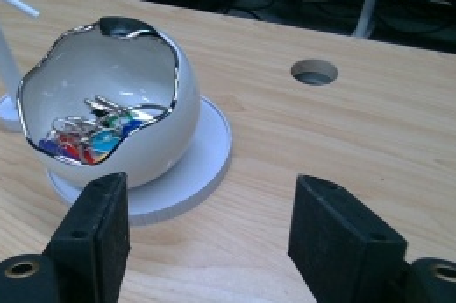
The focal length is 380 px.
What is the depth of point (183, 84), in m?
0.254
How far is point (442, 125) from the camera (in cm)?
34.2
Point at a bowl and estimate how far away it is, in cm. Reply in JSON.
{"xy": [109, 98], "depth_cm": 33.6}
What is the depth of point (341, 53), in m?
0.426
